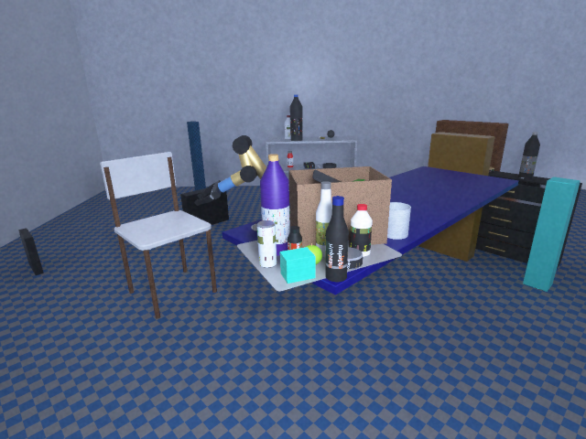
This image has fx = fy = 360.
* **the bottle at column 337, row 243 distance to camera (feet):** 3
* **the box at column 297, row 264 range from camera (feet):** 3
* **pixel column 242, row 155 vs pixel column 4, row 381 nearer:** pixel column 242, row 155
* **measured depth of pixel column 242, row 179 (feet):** 4
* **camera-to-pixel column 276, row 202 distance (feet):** 4
